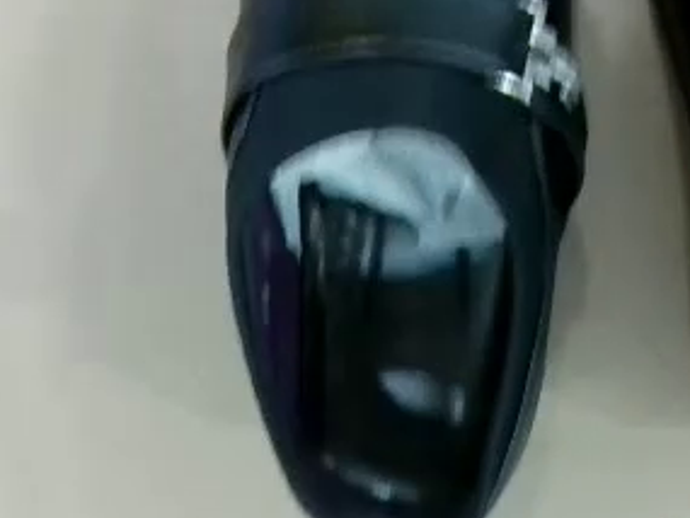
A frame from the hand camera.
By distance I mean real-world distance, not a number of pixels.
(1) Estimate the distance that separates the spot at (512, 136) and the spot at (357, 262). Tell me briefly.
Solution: Straight-line distance, the spot at (512, 136) to the spot at (357, 262): 44mm.
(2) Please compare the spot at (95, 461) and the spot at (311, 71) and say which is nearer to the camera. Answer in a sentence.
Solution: Between the spot at (95, 461) and the spot at (311, 71), the one more in the foreground is the spot at (311, 71).
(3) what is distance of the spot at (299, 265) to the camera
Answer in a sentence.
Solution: Seen from the camera, the spot at (299, 265) lies at a depth of 189mm.
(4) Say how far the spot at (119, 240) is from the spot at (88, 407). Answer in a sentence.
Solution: The straight-line distance between the spot at (119, 240) and the spot at (88, 407) is 64mm.
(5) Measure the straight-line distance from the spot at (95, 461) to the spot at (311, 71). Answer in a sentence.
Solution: The distance separating the spot at (95, 461) and the spot at (311, 71) is roughly 197mm.
